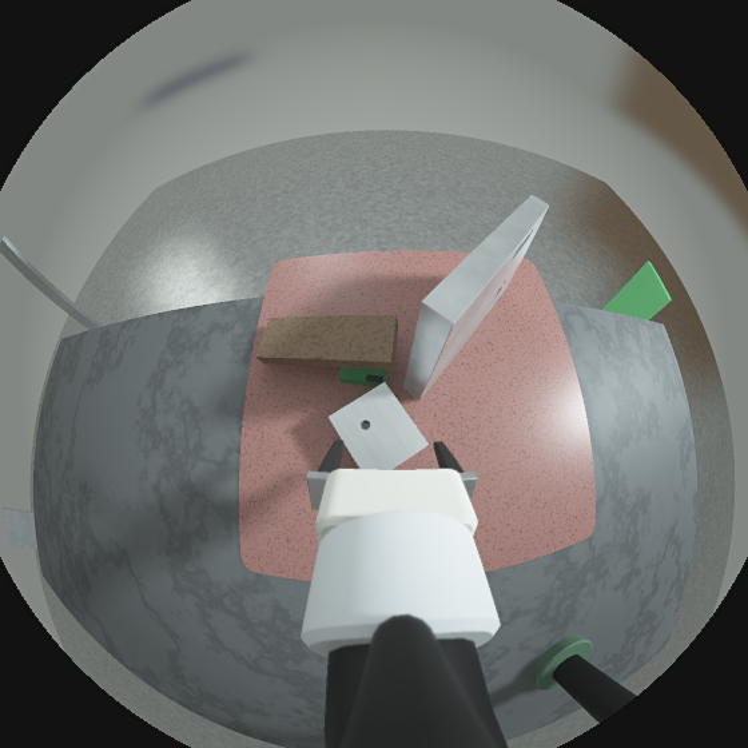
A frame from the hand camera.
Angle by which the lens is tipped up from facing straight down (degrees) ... 22 degrees
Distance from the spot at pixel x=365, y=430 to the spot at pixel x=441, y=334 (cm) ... 11.3 centimetres
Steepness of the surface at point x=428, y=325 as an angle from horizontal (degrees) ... 90 degrees
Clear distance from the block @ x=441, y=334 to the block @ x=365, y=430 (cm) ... 1.9 centimetres
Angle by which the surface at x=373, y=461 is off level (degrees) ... 0 degrees
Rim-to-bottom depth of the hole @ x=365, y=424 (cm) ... 1.4 centimetres
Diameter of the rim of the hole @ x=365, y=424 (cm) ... 0.9 centimetres
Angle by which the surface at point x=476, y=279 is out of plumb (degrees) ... 90 degrees
